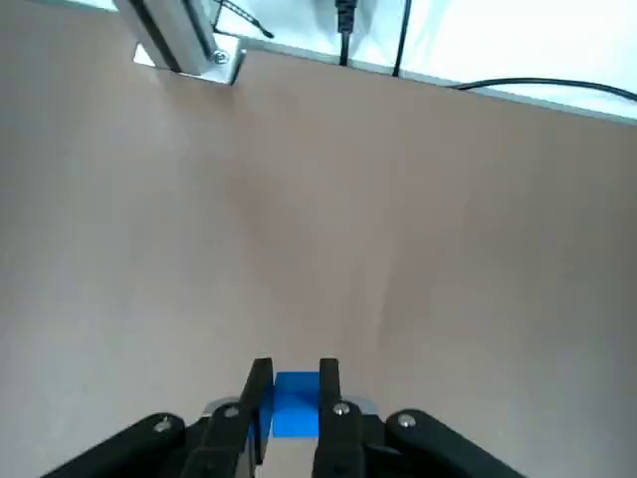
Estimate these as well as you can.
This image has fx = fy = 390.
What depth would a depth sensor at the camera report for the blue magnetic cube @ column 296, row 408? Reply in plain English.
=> The blue magnetic cube @ column 296, row 408 sits about 137 millimeters away.
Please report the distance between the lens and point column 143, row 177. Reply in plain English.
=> 280 millimeters.
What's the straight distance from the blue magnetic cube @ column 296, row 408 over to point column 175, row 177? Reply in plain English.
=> Around 203 millimeters.
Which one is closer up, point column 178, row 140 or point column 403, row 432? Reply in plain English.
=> I'd say point column 403, row 432.
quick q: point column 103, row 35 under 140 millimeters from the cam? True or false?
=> False.
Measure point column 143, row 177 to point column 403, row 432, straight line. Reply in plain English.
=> About 254 millimeters, straight-line.
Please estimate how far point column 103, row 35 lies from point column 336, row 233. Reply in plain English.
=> roughly 238 millimeters
